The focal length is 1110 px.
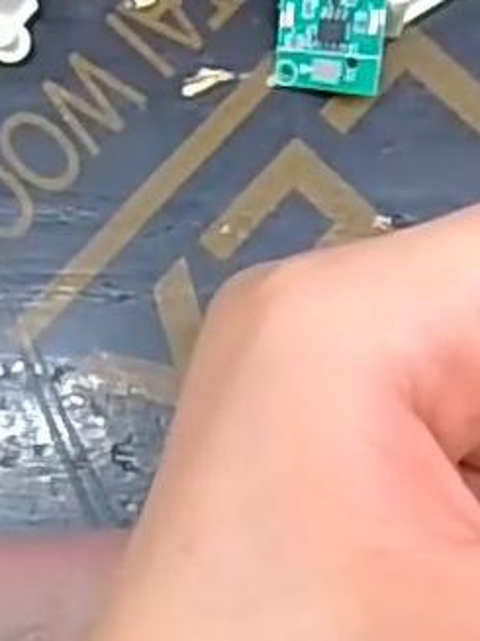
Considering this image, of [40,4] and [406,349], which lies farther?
[40,4]

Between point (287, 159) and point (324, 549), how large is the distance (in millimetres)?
98

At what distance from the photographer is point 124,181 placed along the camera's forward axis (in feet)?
0.656

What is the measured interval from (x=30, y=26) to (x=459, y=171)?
0.081 m

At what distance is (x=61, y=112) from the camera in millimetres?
201

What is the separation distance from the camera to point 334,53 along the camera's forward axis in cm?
19.6

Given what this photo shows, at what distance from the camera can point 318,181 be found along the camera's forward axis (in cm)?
20.1

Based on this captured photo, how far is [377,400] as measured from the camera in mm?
121

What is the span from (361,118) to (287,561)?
0.341ft

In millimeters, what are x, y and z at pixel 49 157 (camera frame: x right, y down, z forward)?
(-34, -29, 200)

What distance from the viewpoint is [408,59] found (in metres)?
0.204

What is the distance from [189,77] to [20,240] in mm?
42

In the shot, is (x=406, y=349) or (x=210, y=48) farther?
(x=210, y=48)

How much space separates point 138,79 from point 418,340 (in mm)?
99

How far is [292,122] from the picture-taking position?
0.202 m

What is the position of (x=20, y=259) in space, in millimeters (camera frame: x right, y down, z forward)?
(-39, -11, 197)

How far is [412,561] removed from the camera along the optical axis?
116 millimetres

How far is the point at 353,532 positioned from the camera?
0.118m

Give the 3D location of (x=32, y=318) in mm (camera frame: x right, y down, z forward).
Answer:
(-37, 0, 195)
